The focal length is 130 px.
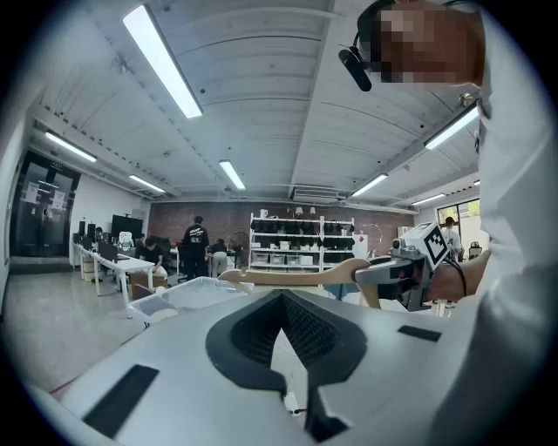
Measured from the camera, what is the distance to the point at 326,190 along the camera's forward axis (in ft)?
11.543

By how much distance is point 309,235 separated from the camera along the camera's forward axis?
351.4 cm

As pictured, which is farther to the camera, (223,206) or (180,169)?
(223,206)

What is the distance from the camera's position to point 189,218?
4151 millimetres

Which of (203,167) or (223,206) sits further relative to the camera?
(223,206)

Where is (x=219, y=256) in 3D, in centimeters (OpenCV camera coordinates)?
(-136.7, 74.8, 280.9)

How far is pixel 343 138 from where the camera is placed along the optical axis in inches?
71.11

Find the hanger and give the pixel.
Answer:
[296, 276]

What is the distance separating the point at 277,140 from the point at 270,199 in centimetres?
235.0

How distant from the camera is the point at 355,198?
3.992 meters

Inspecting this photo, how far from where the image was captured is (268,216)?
161.40 inches

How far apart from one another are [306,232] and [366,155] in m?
2.341

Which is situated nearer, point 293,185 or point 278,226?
point 293,185

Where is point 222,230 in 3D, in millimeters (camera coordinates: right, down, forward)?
(-1851, 214, 4122)

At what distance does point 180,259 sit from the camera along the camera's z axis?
9.569 ft

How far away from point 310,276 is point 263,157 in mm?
2705

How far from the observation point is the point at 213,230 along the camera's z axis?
4.113 meters

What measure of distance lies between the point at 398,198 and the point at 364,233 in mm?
1771
